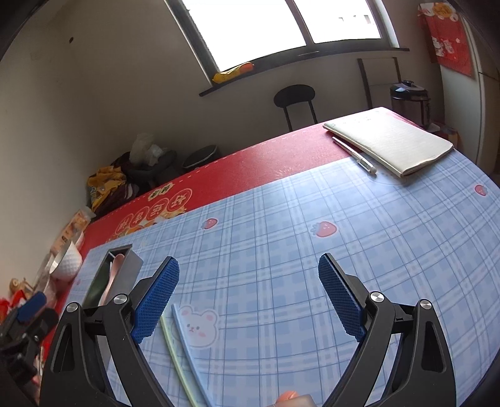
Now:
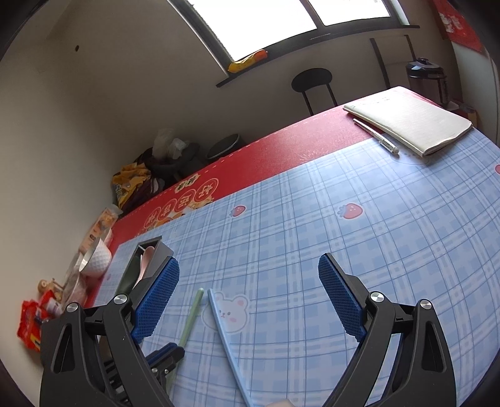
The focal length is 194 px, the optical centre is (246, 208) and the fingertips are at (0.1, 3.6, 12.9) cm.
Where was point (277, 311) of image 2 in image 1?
[247, 327]
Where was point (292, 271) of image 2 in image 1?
[263, 287]
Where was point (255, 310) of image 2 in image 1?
[224, 325]
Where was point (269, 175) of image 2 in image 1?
[244, 189]
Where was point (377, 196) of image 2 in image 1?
[352, 215]
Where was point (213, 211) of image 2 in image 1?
[185, 222]
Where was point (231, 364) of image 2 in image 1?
[197, 378]
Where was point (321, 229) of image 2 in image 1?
[293, 247]
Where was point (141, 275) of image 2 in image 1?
[110, 283]
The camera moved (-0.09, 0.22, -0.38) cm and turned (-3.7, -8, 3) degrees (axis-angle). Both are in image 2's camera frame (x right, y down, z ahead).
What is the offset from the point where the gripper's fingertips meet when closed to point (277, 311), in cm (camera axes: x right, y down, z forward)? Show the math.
Same point in image 1: (247, 327)
Lens distortion: too large to triangulate
Depth by eye ≈ 17.0 cm
Right of the camera ≈ 3.1 cm
Down from the camera ≈ 10.1 cm
From the fingertips = (right, down, depth) − fingertips = (3.1, 10.1, 17.0) − (0.1, 3.6, 12.9) = (3.0, 6.5, 4.1) cm
Between the fingers? no
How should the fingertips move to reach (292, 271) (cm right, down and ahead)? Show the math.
Same point in image 1: (263, 287)
Lens distortion: small
Corrected for the turn = (263, 287) rotated by (3.7, 8, -3) degrees = (294, 273)
Parallax in x = 294 − 292 = 2 px, too small to triangulate
Depth by eye ≈ 19.4 cm
Right of the camera ≈ 4.9 cm
Down from the camera ≈ 6.6 cm
From the fingertips = (right, down, depth) − fingertips = (4.9, 6.6, 19.4) − (0.1, 3.6, 12.9) = (4.8, 3.0, 6.5) cm
Between the fingers? no
